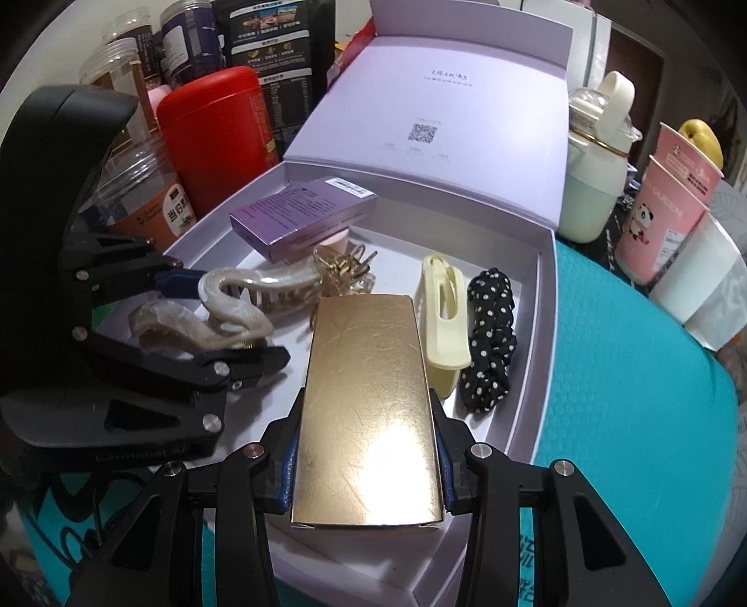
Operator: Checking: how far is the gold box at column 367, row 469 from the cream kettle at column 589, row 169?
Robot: About 281 mm
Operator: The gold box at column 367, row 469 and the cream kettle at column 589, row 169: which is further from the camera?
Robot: The cream kettle
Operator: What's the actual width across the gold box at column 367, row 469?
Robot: About 43 mm
